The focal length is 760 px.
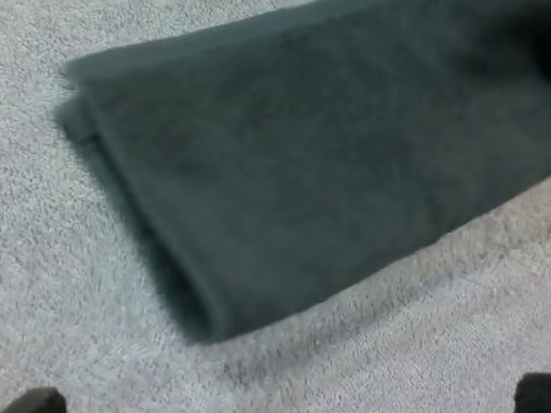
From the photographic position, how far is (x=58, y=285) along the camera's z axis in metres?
0.30

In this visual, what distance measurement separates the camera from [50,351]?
0.29 meters

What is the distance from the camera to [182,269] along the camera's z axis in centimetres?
32.3

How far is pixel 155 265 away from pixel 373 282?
11.0 cm

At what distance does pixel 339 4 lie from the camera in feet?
1.35

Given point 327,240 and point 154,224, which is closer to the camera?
point 154,224

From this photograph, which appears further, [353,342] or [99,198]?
[353,342]

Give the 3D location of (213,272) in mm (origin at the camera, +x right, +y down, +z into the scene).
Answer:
(-27, 28, 328)

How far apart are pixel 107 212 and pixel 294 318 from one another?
0.10m

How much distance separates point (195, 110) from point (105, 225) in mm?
69

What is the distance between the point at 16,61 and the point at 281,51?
12.4 cm

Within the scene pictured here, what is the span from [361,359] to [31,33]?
205 mm

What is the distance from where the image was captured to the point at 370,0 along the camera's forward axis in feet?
1.37

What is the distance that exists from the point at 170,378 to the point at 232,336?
3.3 cm

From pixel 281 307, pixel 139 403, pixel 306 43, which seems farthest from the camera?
pixel 306 43

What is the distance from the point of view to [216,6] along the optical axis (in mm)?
380

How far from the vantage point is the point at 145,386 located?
0.985 feet

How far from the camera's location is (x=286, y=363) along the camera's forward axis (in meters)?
0.33

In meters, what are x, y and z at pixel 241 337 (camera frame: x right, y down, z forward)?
(-0.015, 0.056, 0.326)

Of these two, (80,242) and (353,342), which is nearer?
(80,242)

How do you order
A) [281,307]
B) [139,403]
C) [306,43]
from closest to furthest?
[139,403] < [281,307] < [306,43]

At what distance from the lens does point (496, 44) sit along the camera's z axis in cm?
44.5

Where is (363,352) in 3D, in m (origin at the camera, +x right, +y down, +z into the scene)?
(0.041, 0.068, 0.352)
